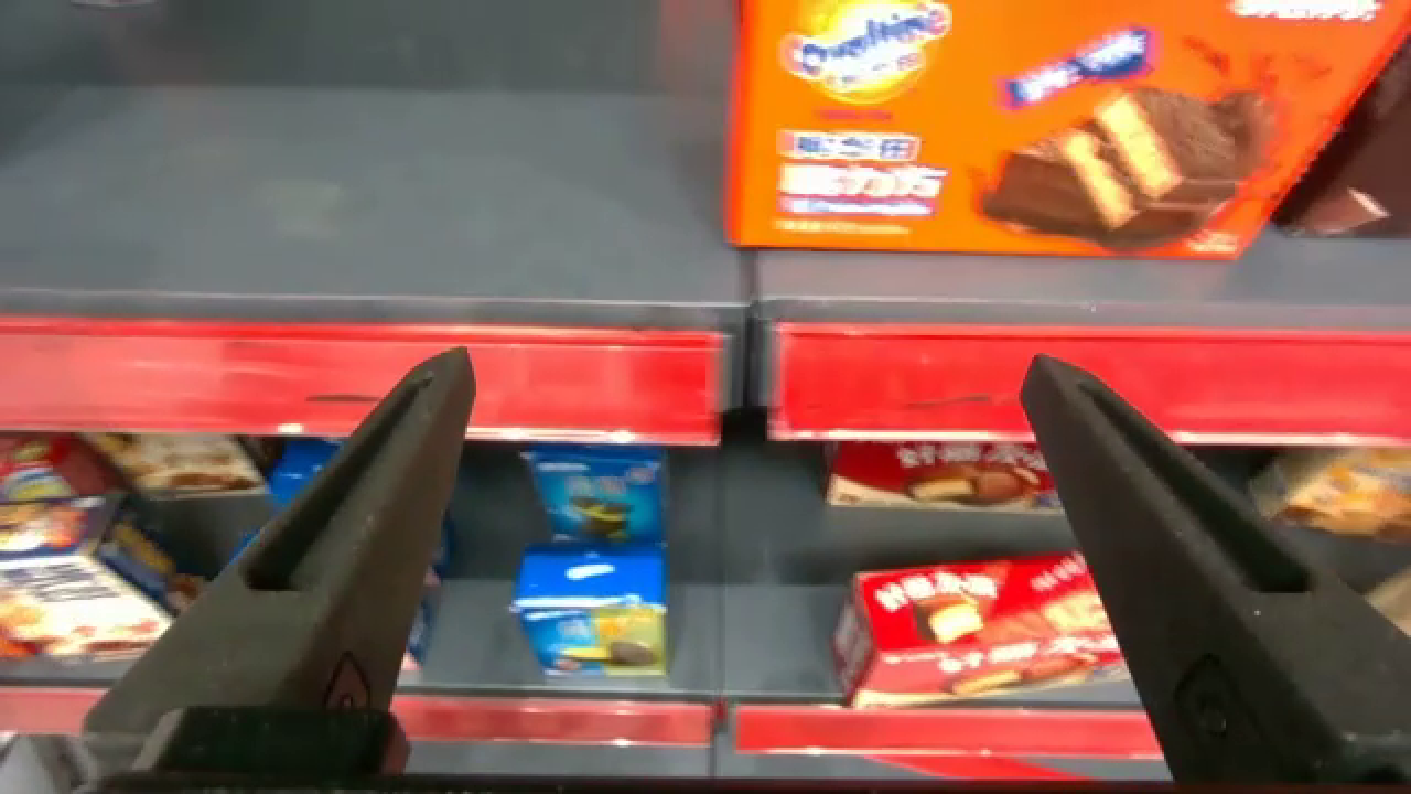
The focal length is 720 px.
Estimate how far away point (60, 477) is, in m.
0.57
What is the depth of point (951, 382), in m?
0.24
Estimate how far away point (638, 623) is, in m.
0.49
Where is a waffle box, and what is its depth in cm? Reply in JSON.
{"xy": [973, 629], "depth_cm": 47.3}
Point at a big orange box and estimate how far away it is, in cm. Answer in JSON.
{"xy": [1090, 129], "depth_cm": 21.2}
